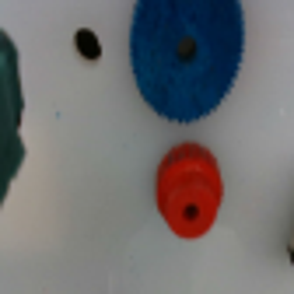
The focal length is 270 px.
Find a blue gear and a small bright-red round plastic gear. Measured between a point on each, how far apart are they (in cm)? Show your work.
Blue gear: pixel (180, 89), depth ≈ 28.0 cm
Small bright-red round plastic gear: pixel (194, 187), depth ≈ 28.6 cm
Gap across the image ≈ 10.7 cm
Depth gap = 28.6 - 28.0 = 0.6 cm
Straight-line distance = √(gap across the image² + depth gap²) = √(10.7² + 0.6²) = 10.7 cm
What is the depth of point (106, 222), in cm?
38.5
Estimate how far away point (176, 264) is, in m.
0.40
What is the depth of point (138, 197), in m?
0.37
